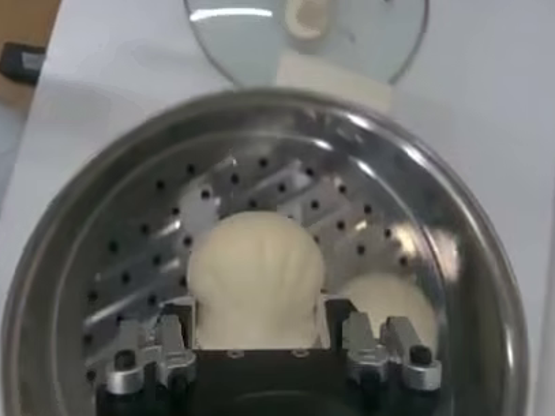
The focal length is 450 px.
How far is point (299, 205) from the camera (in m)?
0.321
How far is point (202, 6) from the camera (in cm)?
50.6
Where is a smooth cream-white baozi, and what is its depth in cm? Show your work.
Pixel: (255, 265)
Opposite edges: (188, 280), (322, 280)
Apparent size = 322 - 188 = 134 px
Real size ≈ 6.8 cm
Depth = focal length · real size / apparent size = 450 · 6.8 / 134 = 22.8 cm
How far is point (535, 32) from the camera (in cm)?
53.4
